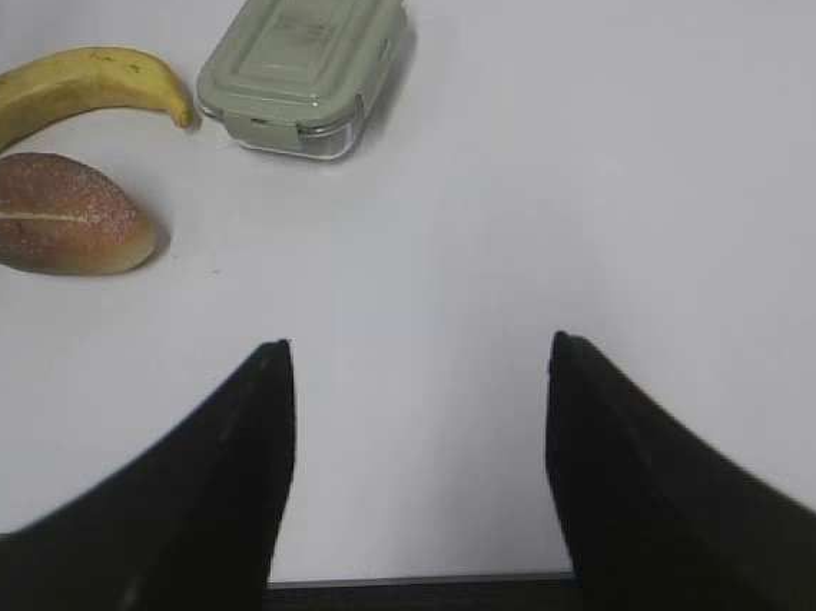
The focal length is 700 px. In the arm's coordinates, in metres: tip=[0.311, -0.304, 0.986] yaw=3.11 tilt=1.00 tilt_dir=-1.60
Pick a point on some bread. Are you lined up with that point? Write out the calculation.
Bread: at (45, 213)
Where the gripper would land if it went straight down: (412, 574)
Offset right in the image ≈ -0.191 m
Offset up in the image ≈ 0.171 m
Image right, in the arm's axes = (cos(yaw), sin(yaw)) = (cos(3.11), sin(3.11)) = (-1.000, 0.032)
Image up, in the arm's axes = (-sin(yaw), cos(yaw)) = (-0.032, -1.000)
Move = offset right · image right + offset up · image up = -0.191 · (-1.000, 0.032) + 0.171 · (-0.032, -1.000) = (0.186, -0.177) m
Target = tip + move = (0.311, -0.304) + (0.186, -0.177) = (0.497, -0.481) m
Distance to move = √(0.186² + (-0.177)²) = 0.257 m
Lined up (within 0.02 m)? 0.257 ≥ 0.02, so no
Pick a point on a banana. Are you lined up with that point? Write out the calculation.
Banana: at (70, 82)
Where the gripper would land if it went straight down: (412, 574)
Offset right in the image ≈ -0.224 m
Offset up in the image ≈ 0.298 m
Image right, in the arm's axes = (cos(yaw), sin(yaw)) = (cos(3.11), sin(3.11)) = (-1.000, 0.032)
Image up, in the arm's axes = (-sin(yaw), cos(yaw)) = (-0.032, -1.000)
Move = offset right · image right + offset up · image up = -0.224 · (-1.000, 0.032) + 0.298 · (-0.032, -1.000) = (0.214, -0.305) m
Target = tip + move = (0.311, -0.304) + (0.214, -0.305) = (0.525, -0.609) m
Distance to move = √(0.214² + (-0.305)²) = 0.373 m
Lined up (within 0.02 m)? 0.373 ≥ 0.02, so no
